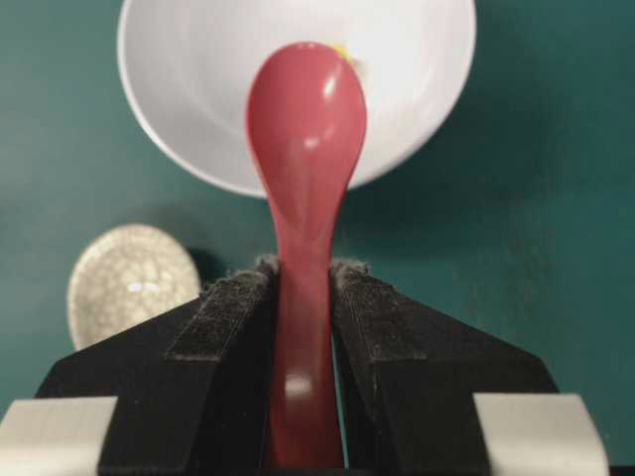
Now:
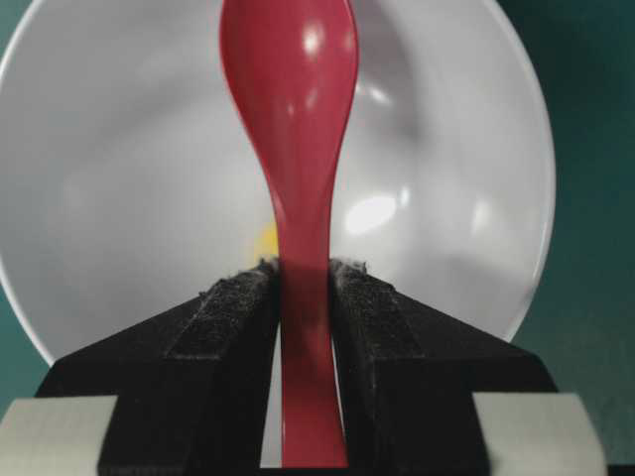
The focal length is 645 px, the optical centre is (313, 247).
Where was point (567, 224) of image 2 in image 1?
[481, 96]
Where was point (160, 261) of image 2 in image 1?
[202, 91]
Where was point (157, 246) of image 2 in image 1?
[201, 82]
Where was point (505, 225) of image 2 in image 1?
[435, 48]
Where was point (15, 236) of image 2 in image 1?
[123, 17]
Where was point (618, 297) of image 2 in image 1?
[519, 143]
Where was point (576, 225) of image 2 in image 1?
[488, 97]
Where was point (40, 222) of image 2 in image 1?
[137, 21]
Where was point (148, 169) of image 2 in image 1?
[202, 34]
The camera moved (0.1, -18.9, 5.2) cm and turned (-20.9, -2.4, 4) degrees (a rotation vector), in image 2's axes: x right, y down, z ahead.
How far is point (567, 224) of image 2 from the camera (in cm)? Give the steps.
Same point in image 1: (481, 96)
Lens distortion: small
With the camera's turn undone = (481, 96) rotated by (20.9, 2.4, -4) degrees = (521, -209)
Shift in y = -209 - 224 = -433 px
Pixels from centre = -209 - 247 = -456 px
Depth = (focal length * move down - pixels from centre * move ahead) / shift = (645 * (-18.9) - (-456) * 5.2) / (-433) = (-12190.5 - (-2371.2)) / (-433) = -9819.3 / (-433) = 22.7 cm
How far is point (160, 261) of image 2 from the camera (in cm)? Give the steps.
Same point in image 1: (202, 91)
Lens distortion: small
With the camera's turn undone = (202, 91) rotated by (20.9, 2.4, -4) degrees = (191, -184)
Shift in y = -184 - 261 = -445 px
Pixels from centre = -184 - 247 = -431 px
Depth = (focal length * move down - pixels from centre * move ahead) / shift = (645 * (-18.9) - (-431) * 5.2) / (-445) = (-12190.5 - (-2241.2)) / (-445) = -9949.3 / (-445) = 22.4 cm
